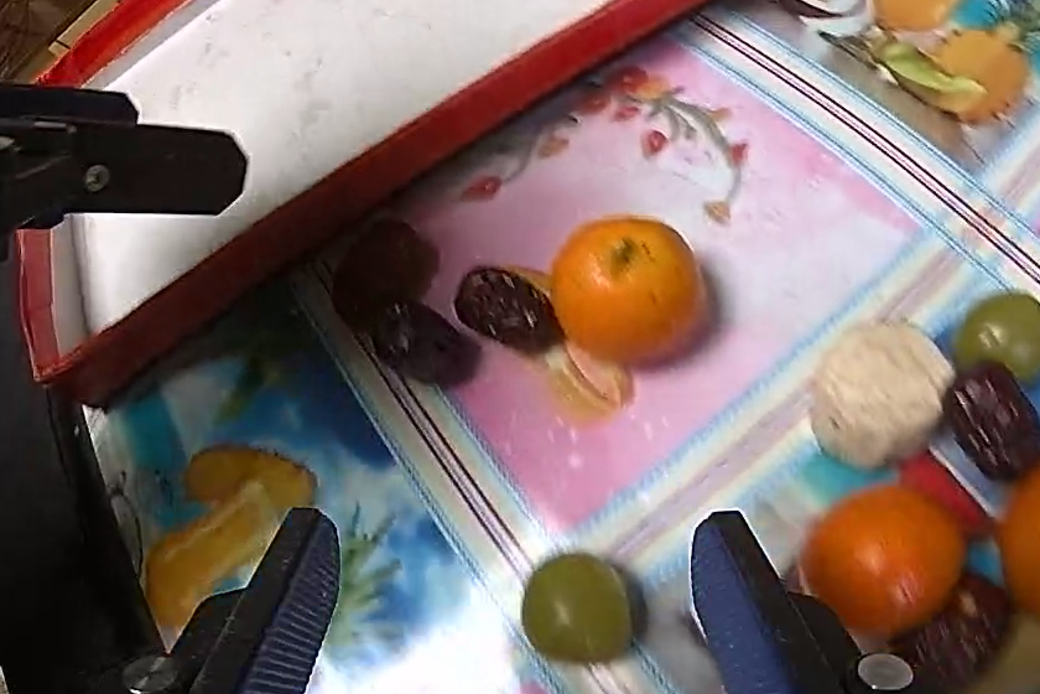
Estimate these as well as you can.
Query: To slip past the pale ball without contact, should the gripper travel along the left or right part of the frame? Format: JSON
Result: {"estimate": "left"}
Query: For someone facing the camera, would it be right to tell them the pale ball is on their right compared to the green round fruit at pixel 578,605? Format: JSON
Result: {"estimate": "no"}
